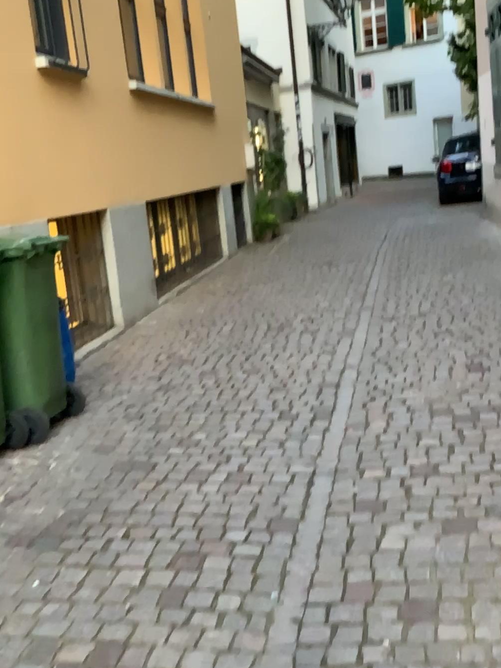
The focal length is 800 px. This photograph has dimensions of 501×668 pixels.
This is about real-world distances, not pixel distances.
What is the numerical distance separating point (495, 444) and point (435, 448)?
0.25 m

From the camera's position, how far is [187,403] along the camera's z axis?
453 cm

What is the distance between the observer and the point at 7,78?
4866 millimetres

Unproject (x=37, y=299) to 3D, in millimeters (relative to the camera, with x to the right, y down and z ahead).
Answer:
(-1086, -179, 4076)

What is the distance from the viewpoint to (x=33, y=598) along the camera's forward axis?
8.59ft

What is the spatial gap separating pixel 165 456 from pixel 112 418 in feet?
2.32

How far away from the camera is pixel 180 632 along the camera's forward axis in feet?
7.84

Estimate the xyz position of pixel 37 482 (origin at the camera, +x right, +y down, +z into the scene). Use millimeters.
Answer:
(-930, 649, 3538)

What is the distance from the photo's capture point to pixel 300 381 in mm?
4775

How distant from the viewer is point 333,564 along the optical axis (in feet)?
8.79

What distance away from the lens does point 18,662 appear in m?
2.30

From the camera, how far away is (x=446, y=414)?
3923mm

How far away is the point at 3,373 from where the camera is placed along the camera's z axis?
387cm

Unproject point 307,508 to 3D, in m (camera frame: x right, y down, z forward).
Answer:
(0.22, 0.67, 3.11)
